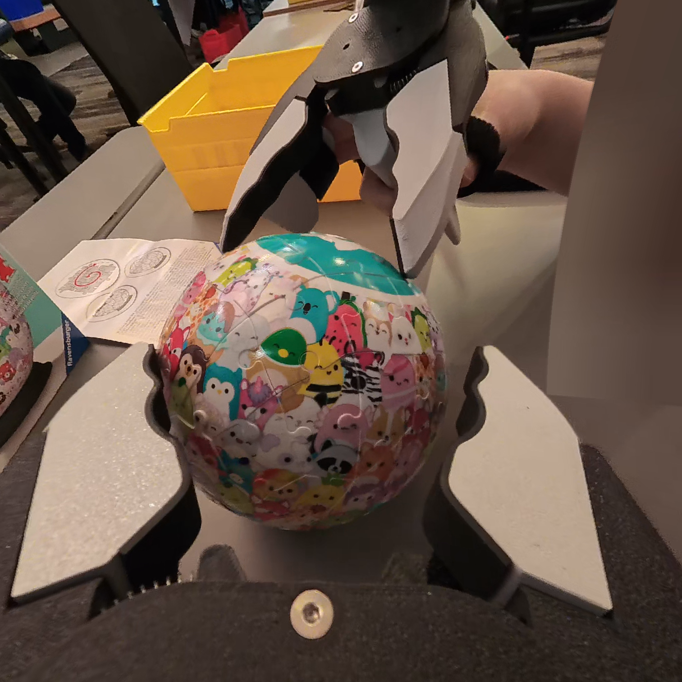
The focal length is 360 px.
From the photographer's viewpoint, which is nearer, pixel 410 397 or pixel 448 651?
pixel 448 651

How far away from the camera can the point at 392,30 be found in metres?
0.179

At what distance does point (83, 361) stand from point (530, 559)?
1.092 ft

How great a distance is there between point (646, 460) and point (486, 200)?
0.898 ft

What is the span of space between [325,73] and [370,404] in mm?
177

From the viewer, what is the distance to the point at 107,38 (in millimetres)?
1030

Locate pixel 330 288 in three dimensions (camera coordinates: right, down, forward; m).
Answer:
(-0.004, -0.016, 0.119)

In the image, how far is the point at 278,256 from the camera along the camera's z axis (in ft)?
0.416

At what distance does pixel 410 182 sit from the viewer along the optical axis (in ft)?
0.474

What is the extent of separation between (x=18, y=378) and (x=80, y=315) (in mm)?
96

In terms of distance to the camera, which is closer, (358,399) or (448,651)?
(448,651)

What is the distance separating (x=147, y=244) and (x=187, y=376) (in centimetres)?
34.4

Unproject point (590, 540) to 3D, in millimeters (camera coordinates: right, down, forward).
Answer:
(43, 35, 65)

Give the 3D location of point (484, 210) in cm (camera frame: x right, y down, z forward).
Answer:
(13.8, -12.5, 37.4)

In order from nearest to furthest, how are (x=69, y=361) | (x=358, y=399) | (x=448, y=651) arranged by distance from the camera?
(x=448, y=651), (x=358, y=399), (x=69, y=361)

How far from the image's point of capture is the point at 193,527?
2.78 inches

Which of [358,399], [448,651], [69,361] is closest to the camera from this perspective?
[448,651]

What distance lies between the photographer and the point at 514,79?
221mm

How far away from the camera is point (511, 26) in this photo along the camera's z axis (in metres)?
1.669

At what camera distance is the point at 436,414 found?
5.39 inches

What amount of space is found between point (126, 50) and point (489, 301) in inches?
53.98

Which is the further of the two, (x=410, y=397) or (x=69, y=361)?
(x=69, y=361)

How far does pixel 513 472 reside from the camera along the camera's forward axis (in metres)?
0.077
